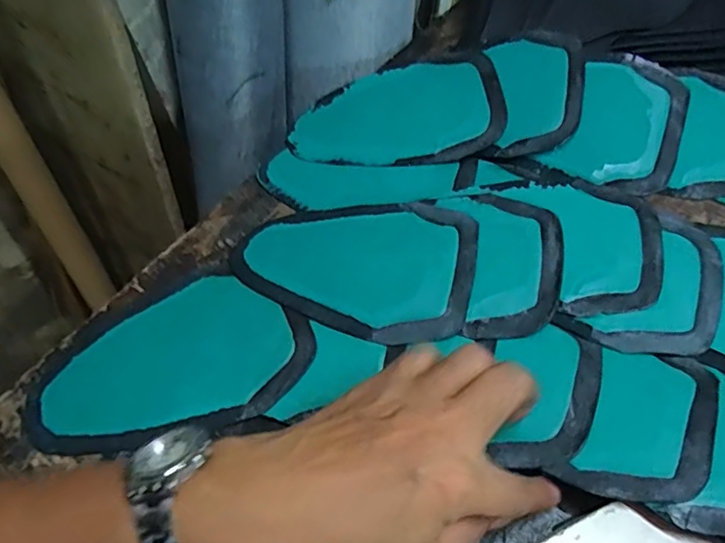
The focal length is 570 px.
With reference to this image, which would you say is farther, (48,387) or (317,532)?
(48,387)

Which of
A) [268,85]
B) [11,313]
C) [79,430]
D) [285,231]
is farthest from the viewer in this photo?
[11,313]

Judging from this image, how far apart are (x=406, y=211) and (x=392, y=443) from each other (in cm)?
19.7

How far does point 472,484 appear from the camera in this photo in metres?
0.232

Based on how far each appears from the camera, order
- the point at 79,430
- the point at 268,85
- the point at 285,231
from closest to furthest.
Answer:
the point at 79,430, the point at 285,231, the point at 268,85

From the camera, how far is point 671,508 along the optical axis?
0.856ft

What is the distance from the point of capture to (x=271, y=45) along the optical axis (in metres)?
0.512

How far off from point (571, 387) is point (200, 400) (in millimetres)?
211

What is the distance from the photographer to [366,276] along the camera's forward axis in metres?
0.371

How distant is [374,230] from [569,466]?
0.620 feet

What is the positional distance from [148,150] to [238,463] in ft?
1.416

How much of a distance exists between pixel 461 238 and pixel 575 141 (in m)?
0.122

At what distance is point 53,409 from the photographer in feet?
1.125

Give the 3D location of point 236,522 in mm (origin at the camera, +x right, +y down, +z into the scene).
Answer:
(-49, 97, 221)

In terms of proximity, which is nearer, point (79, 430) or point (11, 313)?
point (79, 430)

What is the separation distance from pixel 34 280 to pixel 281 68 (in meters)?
0.637

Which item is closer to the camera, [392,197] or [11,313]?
[392,197]

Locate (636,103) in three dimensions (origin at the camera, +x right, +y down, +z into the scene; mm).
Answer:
(198, -122, 413)

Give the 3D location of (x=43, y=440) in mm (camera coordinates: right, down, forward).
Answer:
(-185, 98, 333)

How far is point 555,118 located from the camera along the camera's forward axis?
0.415m

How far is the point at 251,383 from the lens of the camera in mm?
338

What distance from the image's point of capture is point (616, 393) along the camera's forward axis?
1.001 feet

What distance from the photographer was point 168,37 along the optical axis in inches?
21.08
